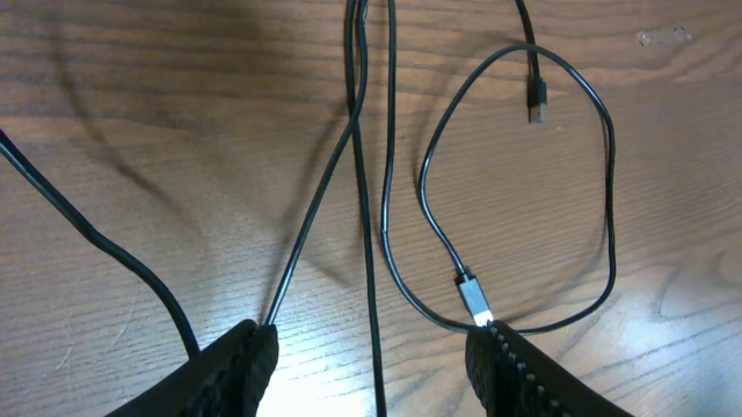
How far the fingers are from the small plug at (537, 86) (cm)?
27.2 cm
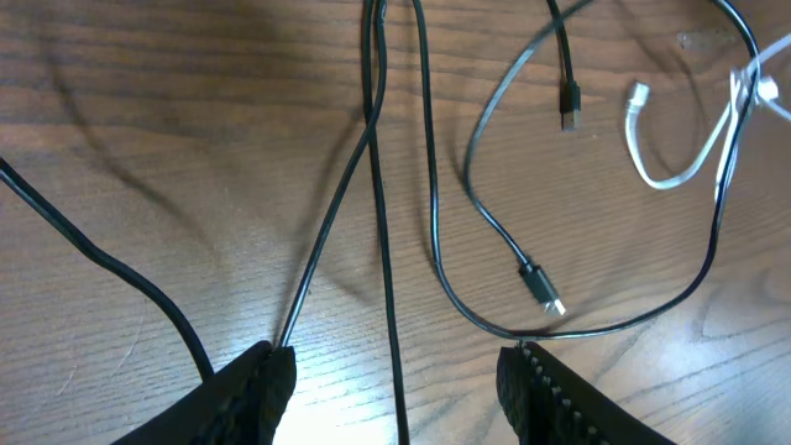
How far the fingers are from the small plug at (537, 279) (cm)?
21.1 cm
